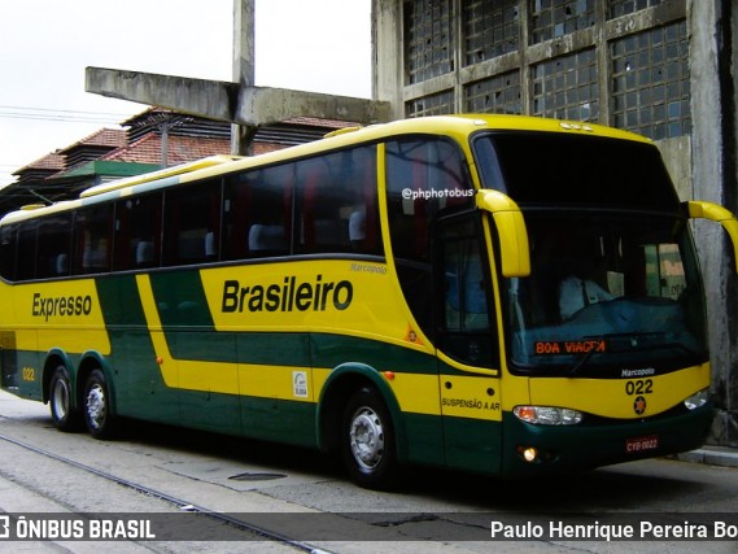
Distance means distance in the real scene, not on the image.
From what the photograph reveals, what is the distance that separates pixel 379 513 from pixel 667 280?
122 inches

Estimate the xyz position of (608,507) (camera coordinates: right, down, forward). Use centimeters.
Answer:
(197, 190, 826)

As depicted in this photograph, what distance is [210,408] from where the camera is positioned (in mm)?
11500

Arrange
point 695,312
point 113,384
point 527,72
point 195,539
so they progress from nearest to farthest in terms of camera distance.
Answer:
point 195,539
point 695,312
point 113,384
point 527,72

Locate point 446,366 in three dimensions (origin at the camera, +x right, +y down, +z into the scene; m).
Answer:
(0.64, 0.73, 8.21)

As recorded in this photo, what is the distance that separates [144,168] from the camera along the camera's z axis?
38571mm

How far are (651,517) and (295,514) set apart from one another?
9.30 ft

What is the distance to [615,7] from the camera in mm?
16185

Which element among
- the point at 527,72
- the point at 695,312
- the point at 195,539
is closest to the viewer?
the point at 195,539

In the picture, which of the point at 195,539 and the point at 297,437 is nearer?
the point at 195,539

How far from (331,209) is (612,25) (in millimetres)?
8466

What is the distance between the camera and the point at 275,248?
1032 centimetres

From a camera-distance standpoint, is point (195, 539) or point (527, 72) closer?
point (195, 539)

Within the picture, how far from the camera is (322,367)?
963 cm

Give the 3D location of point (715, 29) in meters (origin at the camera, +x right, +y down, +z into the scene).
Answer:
(4.05, -2.90, 11.75)

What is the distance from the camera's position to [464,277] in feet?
26.5

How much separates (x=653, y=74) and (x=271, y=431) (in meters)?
8.80

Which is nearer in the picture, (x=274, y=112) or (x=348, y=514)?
(x=348, y=514)

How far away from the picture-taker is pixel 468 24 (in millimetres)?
19226

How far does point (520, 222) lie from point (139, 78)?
38.5ft

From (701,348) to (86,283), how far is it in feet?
28.9

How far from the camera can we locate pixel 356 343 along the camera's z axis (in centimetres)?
921

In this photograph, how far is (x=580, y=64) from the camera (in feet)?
55.1
